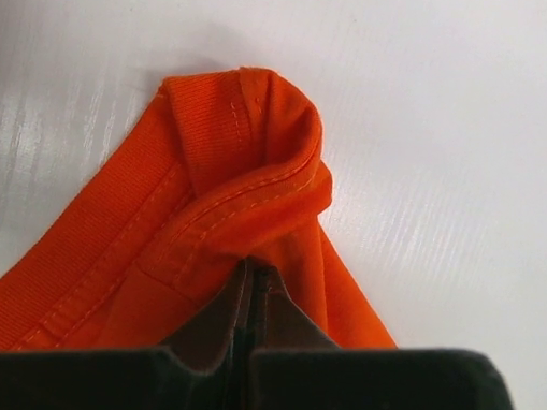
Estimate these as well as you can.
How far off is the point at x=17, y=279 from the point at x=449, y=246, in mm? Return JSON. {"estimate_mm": 163}
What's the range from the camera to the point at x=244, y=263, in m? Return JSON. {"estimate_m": 0.135}
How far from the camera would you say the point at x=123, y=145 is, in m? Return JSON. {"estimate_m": 0.124}
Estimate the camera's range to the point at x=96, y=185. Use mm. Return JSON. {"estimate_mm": 123}
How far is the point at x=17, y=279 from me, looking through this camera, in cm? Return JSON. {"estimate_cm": 12.0}
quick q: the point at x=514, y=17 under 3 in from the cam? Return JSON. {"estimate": false}
